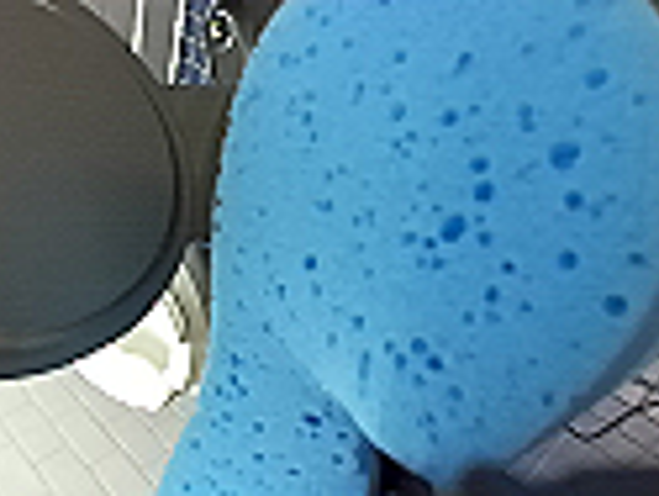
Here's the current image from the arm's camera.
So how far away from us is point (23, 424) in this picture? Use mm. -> Approx. 1086 millimeters
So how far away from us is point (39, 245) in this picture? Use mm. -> Approx. 142 millimeters
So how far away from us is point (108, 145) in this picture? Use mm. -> Approx. 156 millimeters
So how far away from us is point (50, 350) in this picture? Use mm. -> Approx. 143 millimeters
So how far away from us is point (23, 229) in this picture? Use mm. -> Approx. 140 millimeters
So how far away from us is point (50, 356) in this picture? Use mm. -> Approx. 144 millimeters
